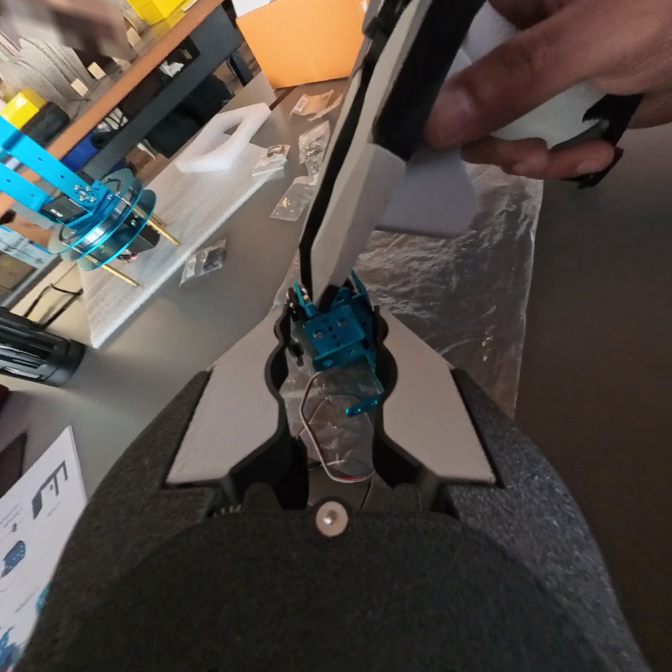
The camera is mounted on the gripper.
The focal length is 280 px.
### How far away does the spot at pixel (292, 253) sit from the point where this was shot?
around 25.5 centimeters

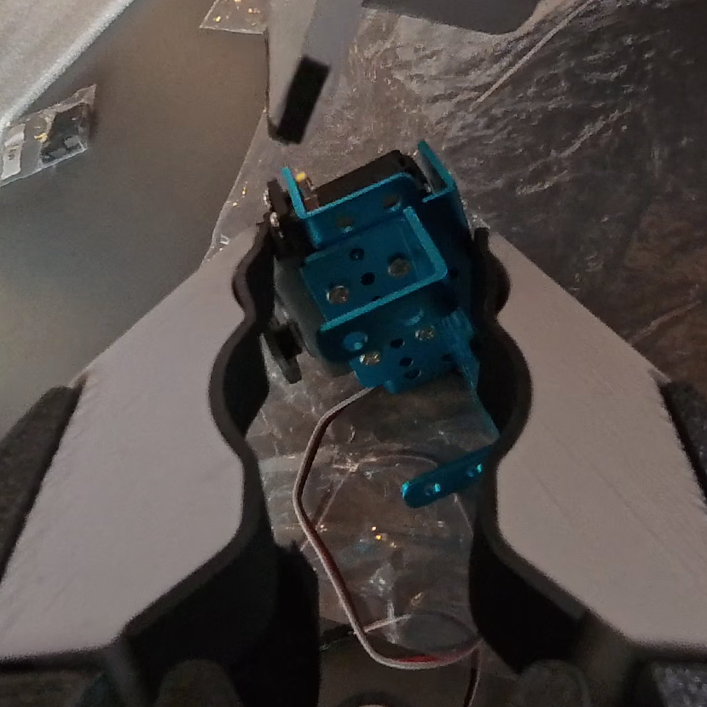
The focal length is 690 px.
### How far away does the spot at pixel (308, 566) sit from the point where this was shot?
around 17.3 centimeters

